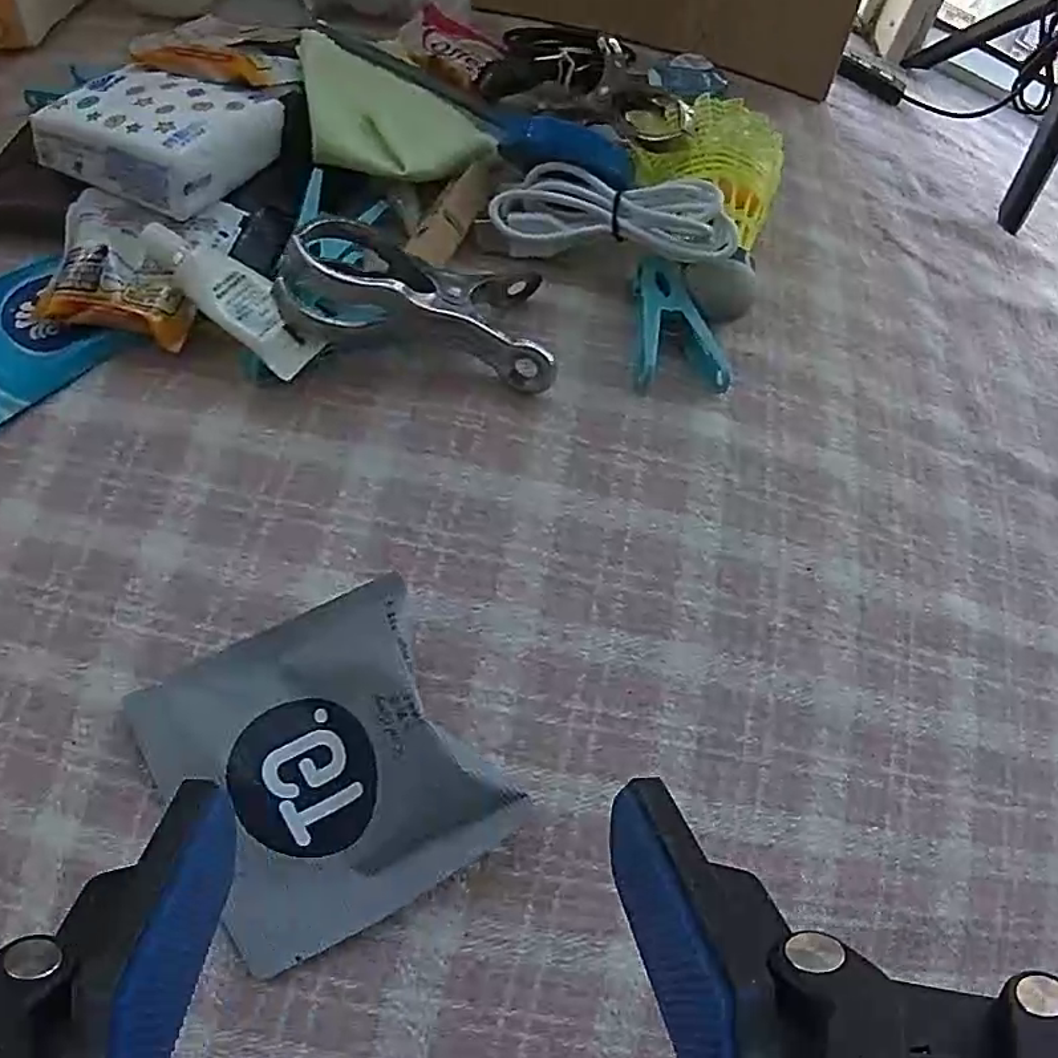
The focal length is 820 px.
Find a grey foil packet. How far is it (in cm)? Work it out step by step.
Location: (359, 803)
Endpoints: (260, 633), (399, 908)
Apparent size = √((399 − 260)² + (908 − 633)²) = 308 px
Physical size ≈ 7.3 cm
Distance from the camera = focal length × physical size ÷ apparent size = 820 × 7.3 ÷ 308 = 19.4 cm
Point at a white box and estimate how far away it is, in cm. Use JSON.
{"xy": [159, 138], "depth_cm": 21.4}
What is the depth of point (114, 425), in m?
0.223
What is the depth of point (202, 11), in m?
0.314
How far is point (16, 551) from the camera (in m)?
0.205
